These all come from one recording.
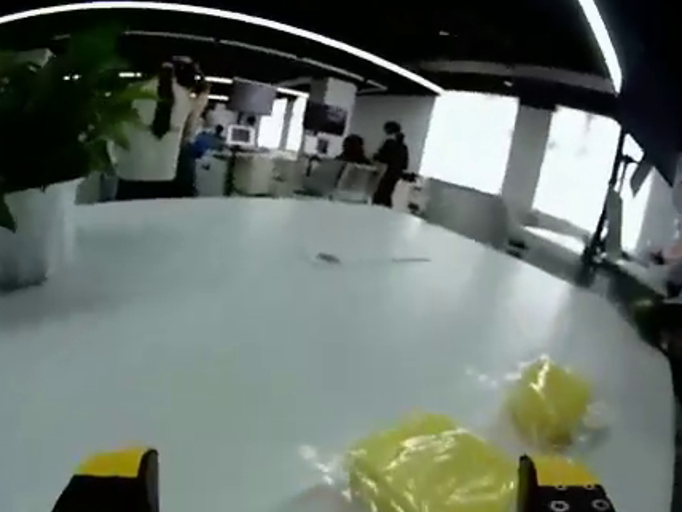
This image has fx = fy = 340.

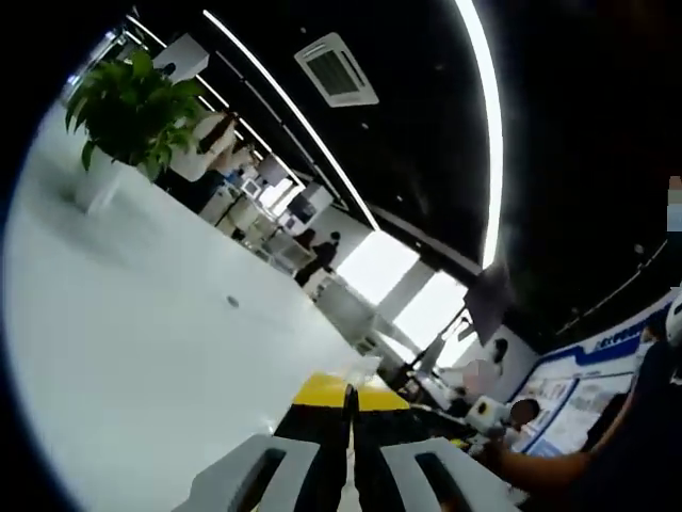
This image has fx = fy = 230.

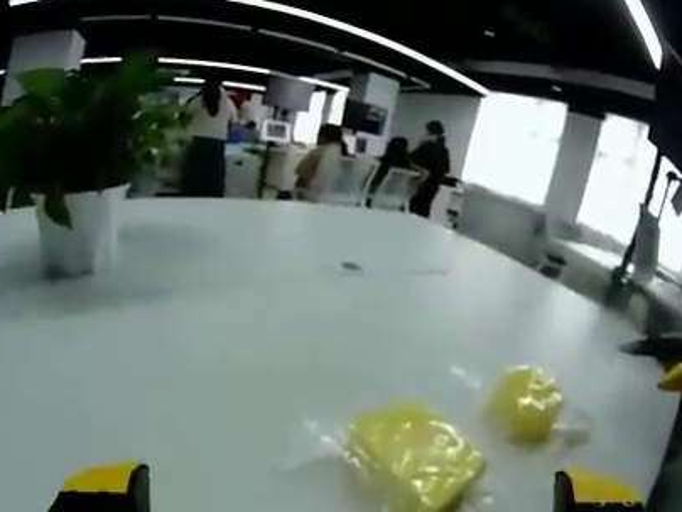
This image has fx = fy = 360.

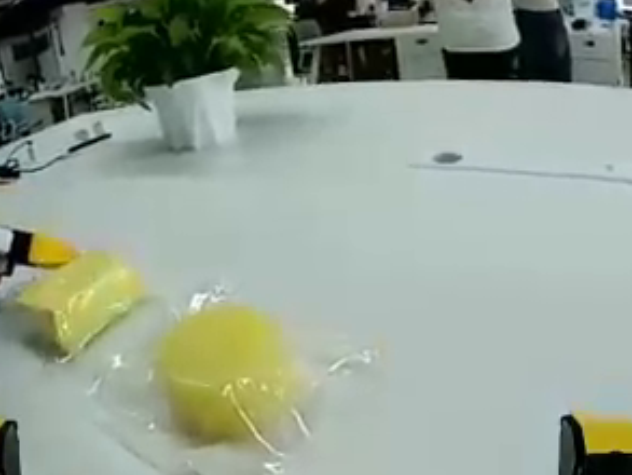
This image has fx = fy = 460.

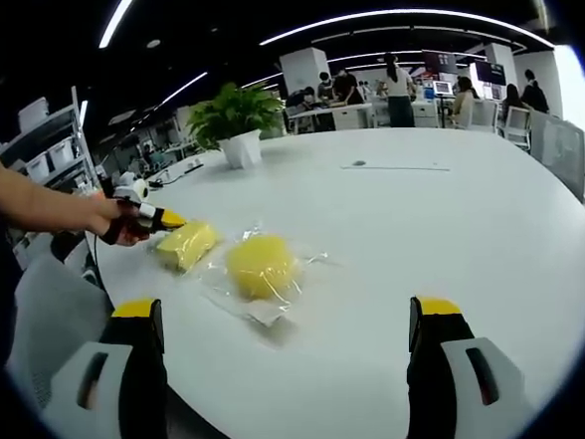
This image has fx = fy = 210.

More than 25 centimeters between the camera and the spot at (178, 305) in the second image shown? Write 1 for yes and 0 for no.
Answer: 1
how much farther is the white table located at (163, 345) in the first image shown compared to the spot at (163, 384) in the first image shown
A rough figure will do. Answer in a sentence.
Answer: The gap is 5 centimeters.
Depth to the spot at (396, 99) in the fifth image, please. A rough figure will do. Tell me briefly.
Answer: About 205 centimeters from the camera.
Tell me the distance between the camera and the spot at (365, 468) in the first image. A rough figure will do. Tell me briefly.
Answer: Around 14 centimeters.
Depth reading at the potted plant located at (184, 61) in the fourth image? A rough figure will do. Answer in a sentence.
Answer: I'd estimate 69 centimeters.
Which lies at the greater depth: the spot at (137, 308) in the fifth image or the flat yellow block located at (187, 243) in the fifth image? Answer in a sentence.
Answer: The flat yellow block located at (187, 243) in the fifth image is the farther one.
